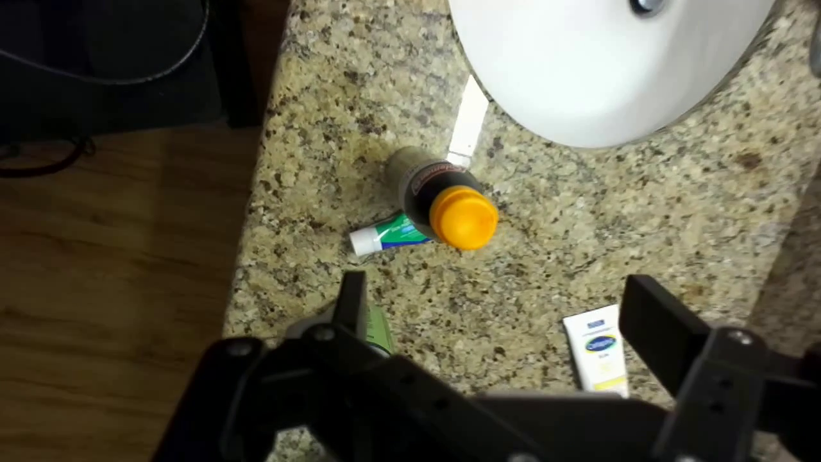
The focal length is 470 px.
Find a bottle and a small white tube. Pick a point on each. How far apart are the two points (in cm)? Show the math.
Bottle: pixel (451, 213), depth ~ 25.1 cm
Small white tube: pixel (597, 344), depth ~ 50.5 cm
Gap in the image plane ~ 22.0 cm
Depth gap = 50.5 - 25.1 = 25.4 cm
Straight-line distance = sqrt(gap in the image plane**2 + depth gap**2) = sqrt(22.0**2 + 25.4**2) = 33.6 cm
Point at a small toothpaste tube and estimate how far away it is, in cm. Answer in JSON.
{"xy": [394, 233], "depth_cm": 42.9}
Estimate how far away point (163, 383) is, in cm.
132.7
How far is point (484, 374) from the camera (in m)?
0.504
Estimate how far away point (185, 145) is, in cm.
116.6
